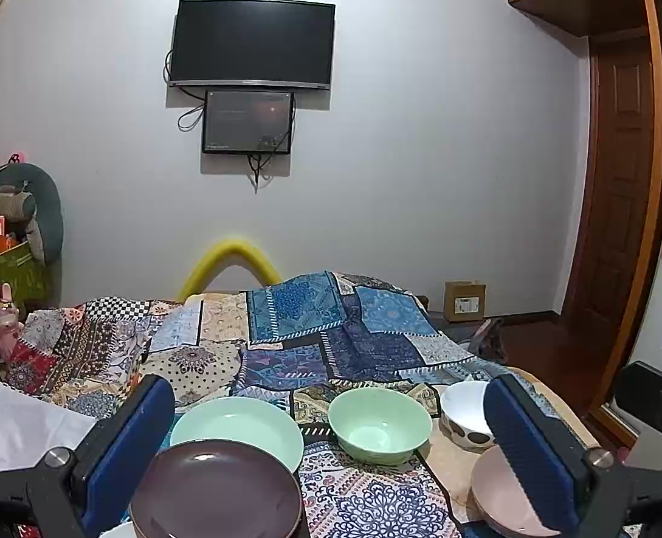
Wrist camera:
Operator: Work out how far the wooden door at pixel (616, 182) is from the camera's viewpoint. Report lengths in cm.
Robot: Around 169.8 cm.
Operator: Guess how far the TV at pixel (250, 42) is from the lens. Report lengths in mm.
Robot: Around 1394 mm.
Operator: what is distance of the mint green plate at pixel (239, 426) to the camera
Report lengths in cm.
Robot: Around 49.8 cm.
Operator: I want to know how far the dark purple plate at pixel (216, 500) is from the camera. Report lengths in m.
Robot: Around 0.350 m.
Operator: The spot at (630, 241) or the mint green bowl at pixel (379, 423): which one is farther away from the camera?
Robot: The spot at (630, 241).
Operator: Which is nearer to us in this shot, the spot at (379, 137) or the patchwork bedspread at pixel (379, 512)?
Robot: The patchwork bedspread at pixel (379, 512).
